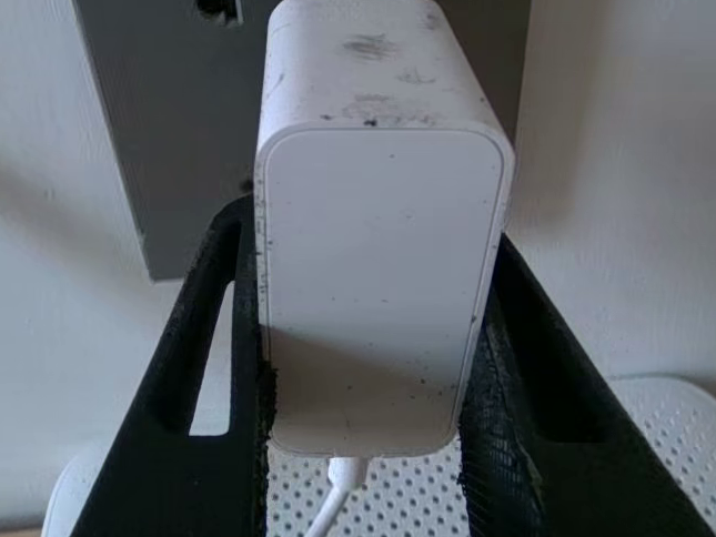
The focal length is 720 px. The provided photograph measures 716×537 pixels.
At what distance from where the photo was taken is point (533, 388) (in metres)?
0.09

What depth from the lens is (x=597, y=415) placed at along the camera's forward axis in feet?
0.27

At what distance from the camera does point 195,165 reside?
15.5 centimetres

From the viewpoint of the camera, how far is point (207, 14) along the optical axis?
13.3 cm

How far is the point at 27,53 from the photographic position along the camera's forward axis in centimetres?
14.2

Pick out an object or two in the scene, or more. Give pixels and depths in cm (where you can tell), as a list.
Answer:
- white adapter (374, 222)
- dark grey wall socket (159, 78): 14.0 cm
- white router (701, 476): 21.4 cm

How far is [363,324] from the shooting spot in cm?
9.5

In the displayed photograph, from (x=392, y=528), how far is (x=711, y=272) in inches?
4.72

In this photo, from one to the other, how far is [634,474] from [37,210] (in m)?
0.14

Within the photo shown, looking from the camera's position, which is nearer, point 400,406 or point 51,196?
point 400,406

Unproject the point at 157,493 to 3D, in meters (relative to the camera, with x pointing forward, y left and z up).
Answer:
(0.070, 0.020, -0.022)

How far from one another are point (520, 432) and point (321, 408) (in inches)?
1.37

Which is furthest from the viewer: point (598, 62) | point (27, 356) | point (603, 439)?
point (27, 356)

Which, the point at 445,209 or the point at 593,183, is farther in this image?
the point at 593,183

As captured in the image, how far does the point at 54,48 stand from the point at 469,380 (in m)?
0.11

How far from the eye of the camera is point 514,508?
0.08 metres

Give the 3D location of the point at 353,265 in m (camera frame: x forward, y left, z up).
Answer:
(0.090, 0.001, 0.000)

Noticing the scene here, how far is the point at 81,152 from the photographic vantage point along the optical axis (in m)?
0.16
